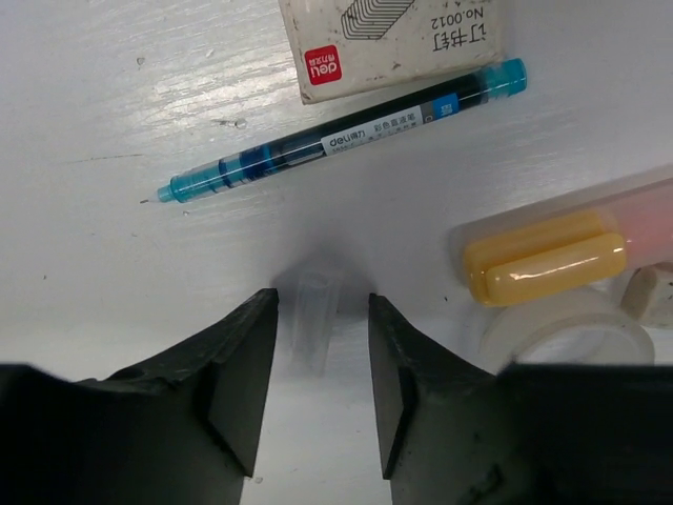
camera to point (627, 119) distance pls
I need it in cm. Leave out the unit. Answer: 12.2
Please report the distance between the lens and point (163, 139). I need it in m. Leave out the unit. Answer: 0.132
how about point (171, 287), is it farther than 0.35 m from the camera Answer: no
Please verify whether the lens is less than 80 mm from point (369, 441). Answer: no
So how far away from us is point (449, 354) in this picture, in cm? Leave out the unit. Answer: 9.1
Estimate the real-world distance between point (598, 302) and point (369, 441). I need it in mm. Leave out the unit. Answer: 106
